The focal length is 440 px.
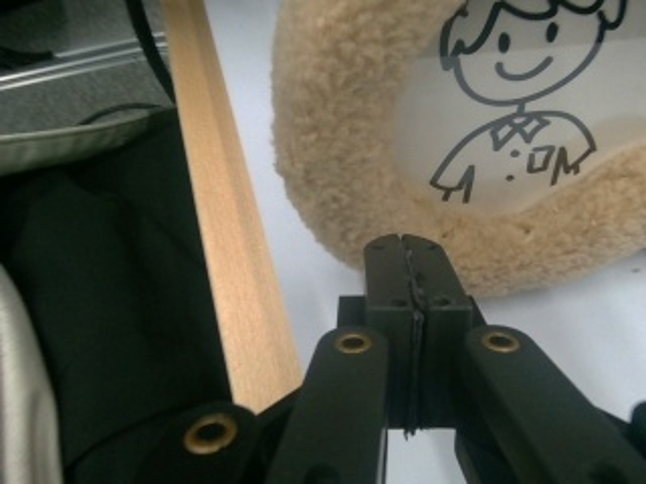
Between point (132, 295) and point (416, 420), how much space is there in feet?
0.52

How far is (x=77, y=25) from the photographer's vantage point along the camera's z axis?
1.24m

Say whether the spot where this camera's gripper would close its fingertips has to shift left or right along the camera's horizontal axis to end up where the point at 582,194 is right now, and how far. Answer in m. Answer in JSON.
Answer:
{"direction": "right", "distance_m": 0.065}

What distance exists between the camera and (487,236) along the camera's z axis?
0.420ft

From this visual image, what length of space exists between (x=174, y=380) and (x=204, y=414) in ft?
0.43

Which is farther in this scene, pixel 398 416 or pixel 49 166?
pixel 49 166

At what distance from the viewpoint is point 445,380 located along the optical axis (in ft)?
0.26

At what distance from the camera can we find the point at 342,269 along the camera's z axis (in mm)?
161

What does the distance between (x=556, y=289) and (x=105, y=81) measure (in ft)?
4.12

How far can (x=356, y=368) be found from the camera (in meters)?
0.07

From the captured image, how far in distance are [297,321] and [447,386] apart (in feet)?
0.26

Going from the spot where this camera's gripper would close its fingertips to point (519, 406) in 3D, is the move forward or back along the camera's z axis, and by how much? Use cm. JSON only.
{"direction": "back", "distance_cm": 5.6}

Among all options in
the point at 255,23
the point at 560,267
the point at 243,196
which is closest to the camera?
the point at 560,267

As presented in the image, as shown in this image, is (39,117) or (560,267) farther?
(39,117)

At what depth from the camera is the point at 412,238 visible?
0.11m

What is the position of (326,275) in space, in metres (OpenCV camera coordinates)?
(0.001, 0.012, 0.160)

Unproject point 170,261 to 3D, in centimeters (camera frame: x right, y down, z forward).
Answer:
(-7.0, 0.9, 21.0)

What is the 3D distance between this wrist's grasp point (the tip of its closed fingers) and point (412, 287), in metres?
0.03

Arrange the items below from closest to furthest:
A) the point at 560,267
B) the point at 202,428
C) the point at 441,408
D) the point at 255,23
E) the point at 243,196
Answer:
the point at 202,428 < the point at 441,408 < the point at 560,267 < the point at 243,196 < the point at 255,23

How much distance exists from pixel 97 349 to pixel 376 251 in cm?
14.8

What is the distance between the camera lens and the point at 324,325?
0.499 ft

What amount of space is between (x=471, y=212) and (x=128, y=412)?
151 mm

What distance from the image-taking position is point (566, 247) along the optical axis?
131 mm

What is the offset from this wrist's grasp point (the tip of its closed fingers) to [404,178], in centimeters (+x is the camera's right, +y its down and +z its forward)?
(0.2, -2.3, 0.2)

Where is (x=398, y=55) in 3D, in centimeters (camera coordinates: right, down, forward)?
(1.3, -3.3, 7.6)

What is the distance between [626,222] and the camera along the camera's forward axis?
0.437ft

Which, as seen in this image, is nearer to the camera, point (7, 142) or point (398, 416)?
point (398, 416)
